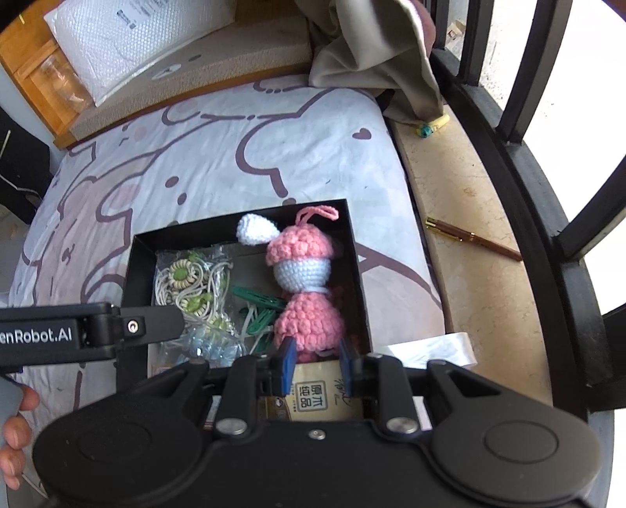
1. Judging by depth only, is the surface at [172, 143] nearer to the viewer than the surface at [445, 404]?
Nope
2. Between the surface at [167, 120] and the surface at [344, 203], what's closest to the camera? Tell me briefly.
the surface at [344, 203]
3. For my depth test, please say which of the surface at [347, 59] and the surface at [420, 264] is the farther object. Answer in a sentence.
That would be the surface at [347, 59].
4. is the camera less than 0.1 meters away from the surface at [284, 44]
Nope
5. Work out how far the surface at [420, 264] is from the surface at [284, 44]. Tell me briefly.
Approximately 0.398 meters.
